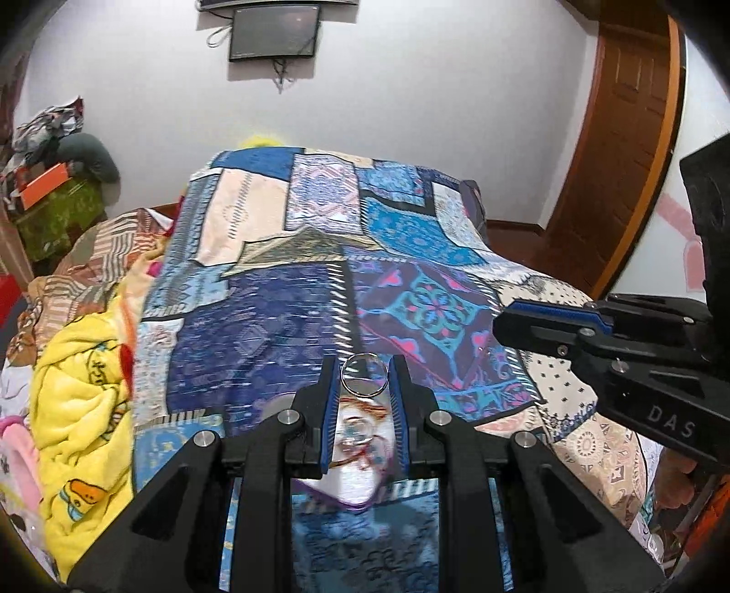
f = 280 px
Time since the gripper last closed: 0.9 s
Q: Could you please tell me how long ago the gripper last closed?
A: The gripper last closed 0.9 s ago.
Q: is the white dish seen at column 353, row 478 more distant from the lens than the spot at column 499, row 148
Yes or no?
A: No.
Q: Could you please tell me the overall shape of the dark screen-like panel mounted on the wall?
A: Rectangular
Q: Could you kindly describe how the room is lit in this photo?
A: Brightly and fairly evenly lit
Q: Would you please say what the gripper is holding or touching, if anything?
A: A thin metal ring
